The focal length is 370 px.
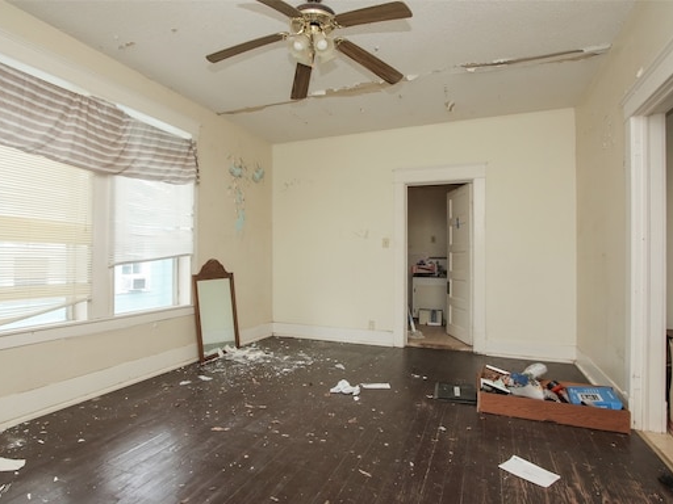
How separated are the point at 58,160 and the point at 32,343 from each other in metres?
1.27

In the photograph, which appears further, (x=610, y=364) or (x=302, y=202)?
(x=302, y=202)

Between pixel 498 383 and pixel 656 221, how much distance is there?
144 cm

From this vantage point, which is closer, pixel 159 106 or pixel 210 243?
pixel 159 106

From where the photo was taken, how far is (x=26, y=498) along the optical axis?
1.59 metres

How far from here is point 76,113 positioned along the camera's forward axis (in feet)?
8.63

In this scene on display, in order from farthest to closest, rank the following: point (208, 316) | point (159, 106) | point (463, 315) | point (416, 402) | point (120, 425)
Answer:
point (463, 315) → point (208, 316) → point (159, 106) → point (416, 402) → point (120, 425)

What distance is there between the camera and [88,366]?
9.07ft

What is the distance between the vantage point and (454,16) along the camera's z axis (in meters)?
2.49

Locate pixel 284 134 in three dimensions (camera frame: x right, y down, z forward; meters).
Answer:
(-0.68, -1.52, 4.80)

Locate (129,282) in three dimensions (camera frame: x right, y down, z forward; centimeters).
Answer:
(-183, 27, 320)

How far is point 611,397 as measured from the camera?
8.42 feet

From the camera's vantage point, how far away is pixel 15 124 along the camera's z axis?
2.28 metres

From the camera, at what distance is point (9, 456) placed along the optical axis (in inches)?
75.5

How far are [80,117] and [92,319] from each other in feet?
4.99

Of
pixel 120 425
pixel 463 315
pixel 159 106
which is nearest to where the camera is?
pixel 120 425

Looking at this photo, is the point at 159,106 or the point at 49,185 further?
the point at 159,106

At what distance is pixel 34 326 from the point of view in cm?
244

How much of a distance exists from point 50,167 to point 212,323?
6.91ft

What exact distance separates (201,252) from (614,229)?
11.9ft

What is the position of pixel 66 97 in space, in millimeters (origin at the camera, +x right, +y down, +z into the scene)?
(-1928, -1100, 2569)

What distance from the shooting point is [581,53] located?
296 centimetres

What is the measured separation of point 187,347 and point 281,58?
2830 mm
